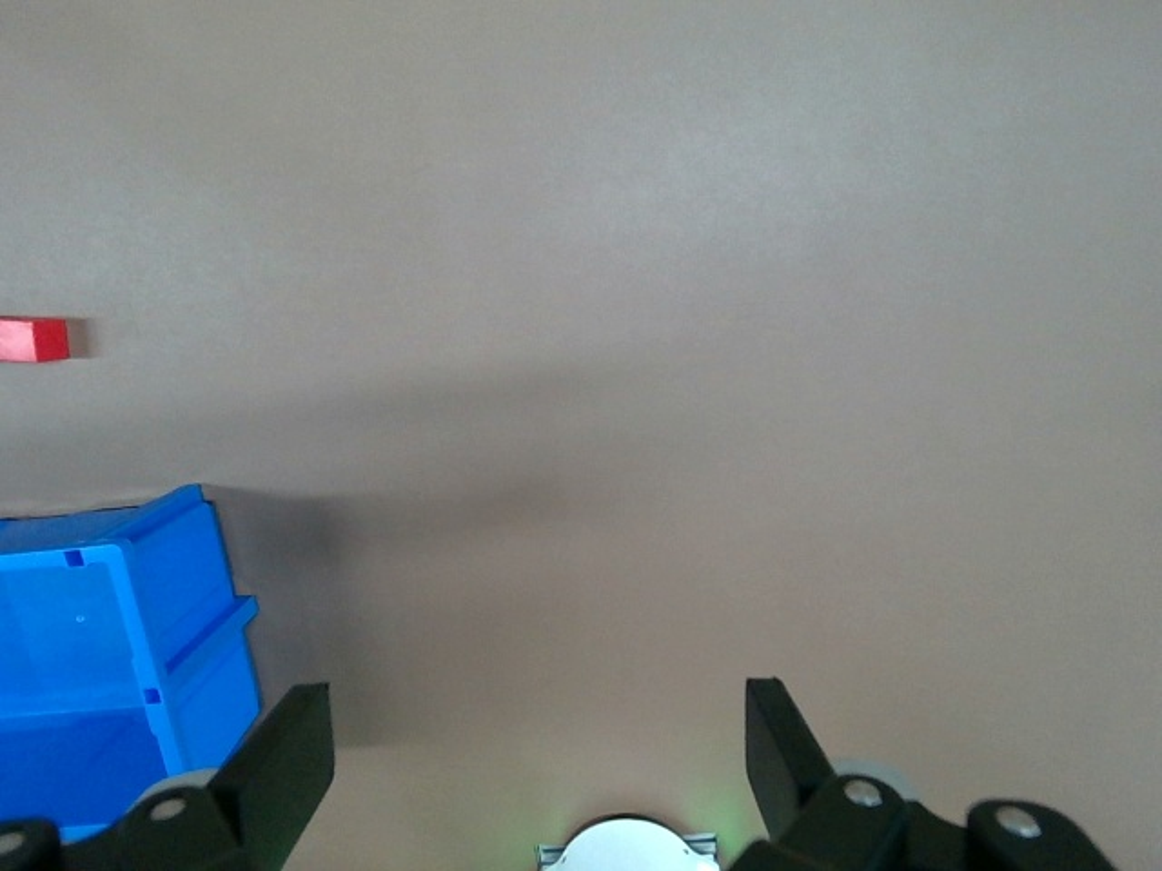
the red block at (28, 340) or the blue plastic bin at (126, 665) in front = the red block
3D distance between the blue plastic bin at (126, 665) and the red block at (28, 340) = 32.8 centimeters
